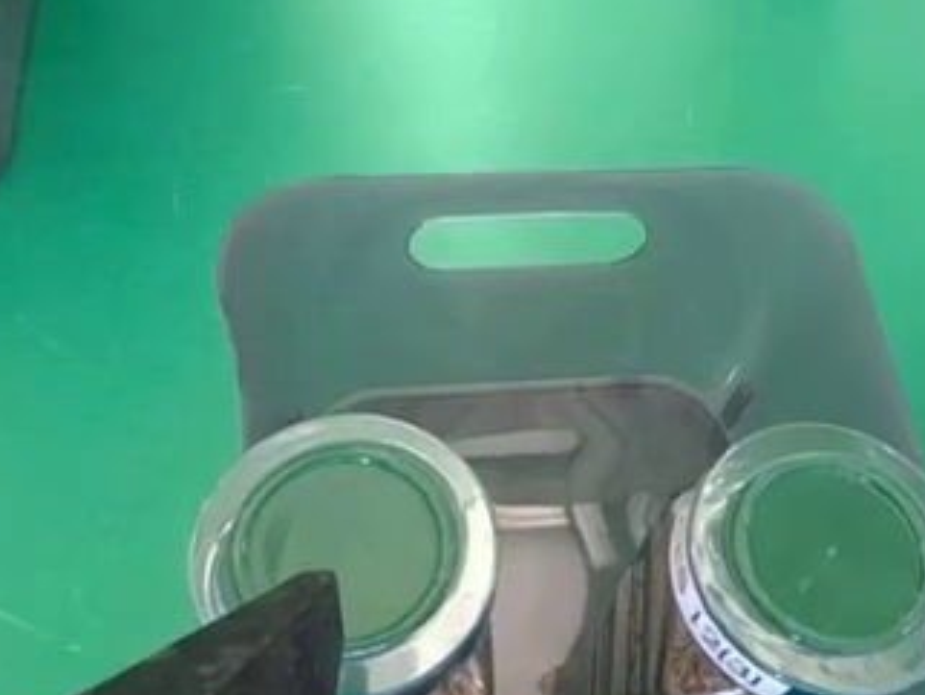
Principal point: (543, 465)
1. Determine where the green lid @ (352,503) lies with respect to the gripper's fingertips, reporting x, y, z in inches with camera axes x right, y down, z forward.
(-1.5, -0.5, 1.2)
